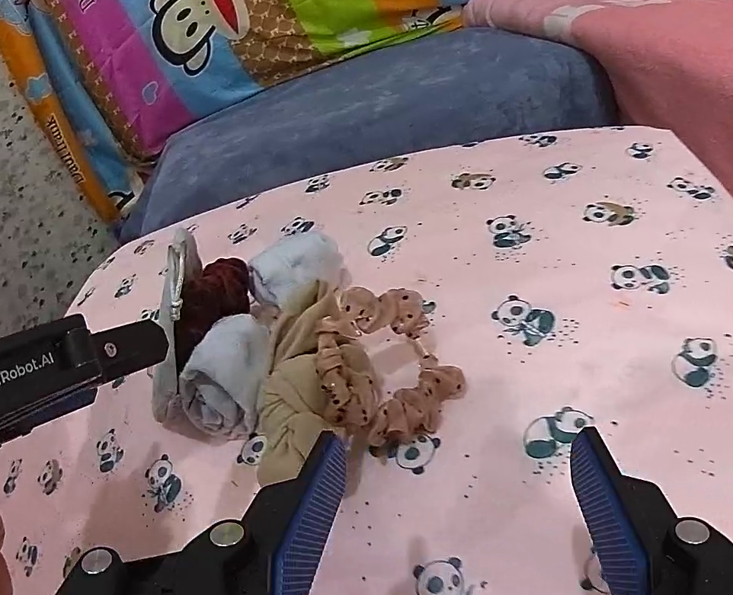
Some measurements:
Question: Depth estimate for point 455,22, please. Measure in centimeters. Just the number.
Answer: 91.0

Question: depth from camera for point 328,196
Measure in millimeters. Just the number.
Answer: 424

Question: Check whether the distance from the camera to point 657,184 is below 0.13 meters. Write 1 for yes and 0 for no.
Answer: 0

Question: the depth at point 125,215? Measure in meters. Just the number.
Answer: 0.933

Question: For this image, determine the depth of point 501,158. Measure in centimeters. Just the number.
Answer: 38.7

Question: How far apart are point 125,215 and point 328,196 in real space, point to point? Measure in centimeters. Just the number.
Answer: 71.8

